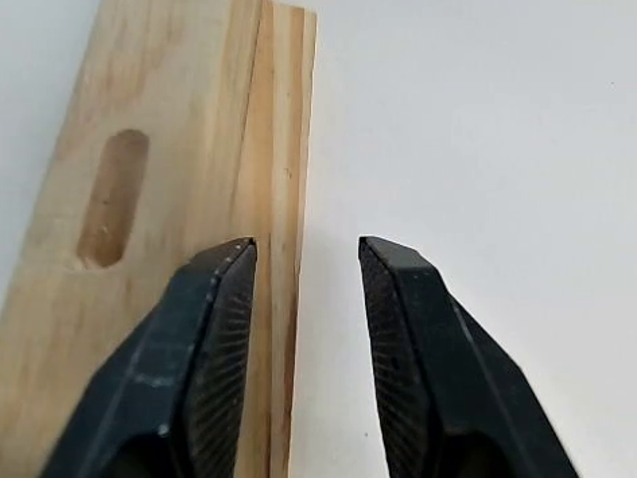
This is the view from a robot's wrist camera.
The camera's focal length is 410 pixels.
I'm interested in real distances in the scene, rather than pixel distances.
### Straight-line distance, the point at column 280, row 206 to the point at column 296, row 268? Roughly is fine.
20 millimeters

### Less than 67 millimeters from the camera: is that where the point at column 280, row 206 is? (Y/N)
N

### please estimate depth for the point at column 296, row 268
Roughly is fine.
121 millimeters

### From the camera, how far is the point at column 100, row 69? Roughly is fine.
102 millimeters

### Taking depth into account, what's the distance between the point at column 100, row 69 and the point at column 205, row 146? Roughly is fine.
36 millimeters

